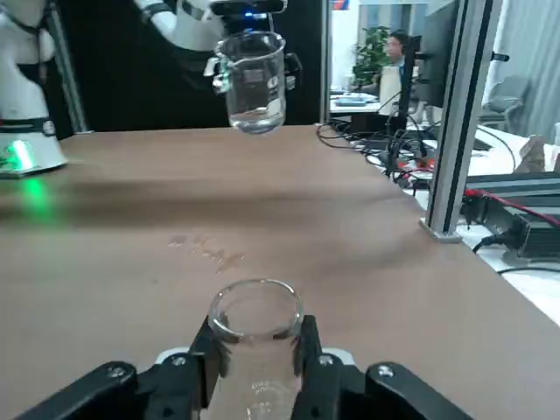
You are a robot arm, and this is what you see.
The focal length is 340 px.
Query: camera-to-point 206,159 minus camera-to-point 161,332? [cm] Reply in plain English.
Result: Subtracting the depth of point 161,332 from that of point 206,159 gives 71.2 cm.
Query: I want to know how far point 287,199 is from point 502,293. [cm] Reply in plain English.
Result: Point 287,199 and point 502,293 are 43.4 cm apart.
Query: In terms of distance from the camera, does point 87,407 exceed point 390,150? Answer yes or no.
Result: No.
Query: Distance to point 63,80 exceeds distance to point 287,199 by how much? [cm] Reply in plain English.
Result: The distance from the camera to point 63,80 exceeds that to point 287,199 by 73.5 cm.
Query: How far is point 502,293 from me, looking through this camera? [cm] Reply in plain English.
Result: The estimated depth of point 502,293 from the camera is 42.8 cm.
Query: Distance from point 161,332 to point 206,159? [cm] Reply in plain English.
Result: A string stretched from point 206,159 to point 161,332 would measure 77.9 cm.
